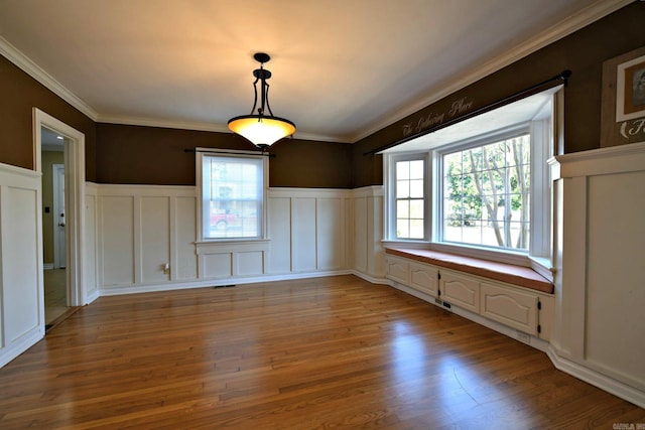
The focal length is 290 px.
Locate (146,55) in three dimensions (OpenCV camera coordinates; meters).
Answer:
(-1.59, -1.44, 2.60)

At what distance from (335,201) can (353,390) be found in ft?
12.3

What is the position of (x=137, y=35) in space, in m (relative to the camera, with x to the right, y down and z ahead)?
(-1.48, -1.44, 2.30)

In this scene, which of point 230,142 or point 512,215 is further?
point 230,142

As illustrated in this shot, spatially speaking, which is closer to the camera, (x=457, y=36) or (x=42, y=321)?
(x=457, y=36)

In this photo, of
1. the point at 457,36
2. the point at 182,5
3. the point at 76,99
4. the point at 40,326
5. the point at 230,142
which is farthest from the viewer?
the point at 230,142

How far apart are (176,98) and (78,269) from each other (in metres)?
2.52

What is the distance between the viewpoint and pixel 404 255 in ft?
14.0

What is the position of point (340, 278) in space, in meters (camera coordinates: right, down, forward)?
(0.32, 1.15, 5.18)

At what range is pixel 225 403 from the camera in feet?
6.09

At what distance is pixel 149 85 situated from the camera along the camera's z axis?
321cm

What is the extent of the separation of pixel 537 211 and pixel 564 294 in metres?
1.10

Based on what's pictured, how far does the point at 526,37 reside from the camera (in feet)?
7.70

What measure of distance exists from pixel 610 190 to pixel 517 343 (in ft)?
4.97

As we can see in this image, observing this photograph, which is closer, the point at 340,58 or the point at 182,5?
the point at 182,5

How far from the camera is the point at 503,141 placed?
3420 millimetres

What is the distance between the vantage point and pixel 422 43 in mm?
2422

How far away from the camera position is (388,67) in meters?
2.85

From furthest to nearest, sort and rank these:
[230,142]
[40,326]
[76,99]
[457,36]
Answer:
1. [230,142]
2. [76,99]
3. [40,326]
4. [457,36]

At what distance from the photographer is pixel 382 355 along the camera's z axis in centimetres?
244

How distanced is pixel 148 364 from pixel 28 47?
2.85 metres

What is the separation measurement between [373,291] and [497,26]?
11.3 ft

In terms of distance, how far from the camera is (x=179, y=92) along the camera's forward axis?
3.41 metres
